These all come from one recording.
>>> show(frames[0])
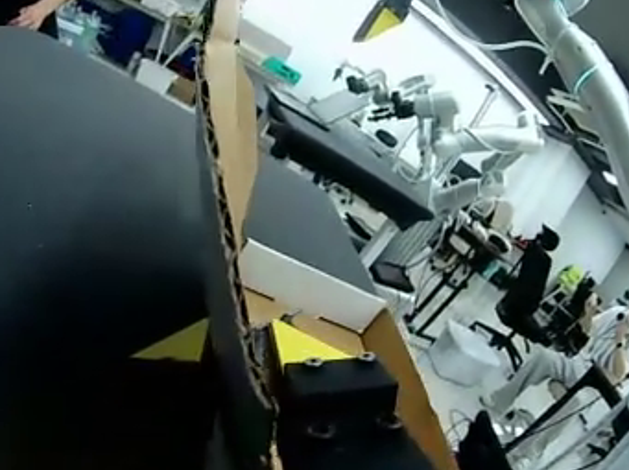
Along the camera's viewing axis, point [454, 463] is 20.4 cm out.
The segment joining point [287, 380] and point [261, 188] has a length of 44.5 cm.
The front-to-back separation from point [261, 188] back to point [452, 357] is 162.5 cm.
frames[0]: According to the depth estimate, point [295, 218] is 50.5 cm from the camera.
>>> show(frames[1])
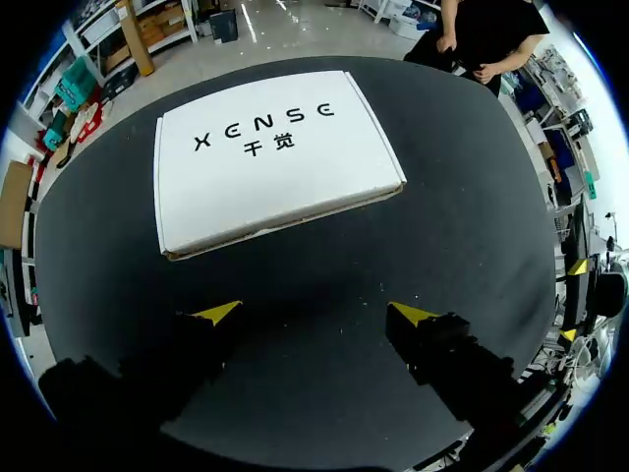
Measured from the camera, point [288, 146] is 14.0 cm away.
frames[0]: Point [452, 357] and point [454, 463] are 215.3 cm apart.
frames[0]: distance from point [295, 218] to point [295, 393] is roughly 42.9 cm
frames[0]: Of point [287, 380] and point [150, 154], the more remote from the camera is point [150, 154].
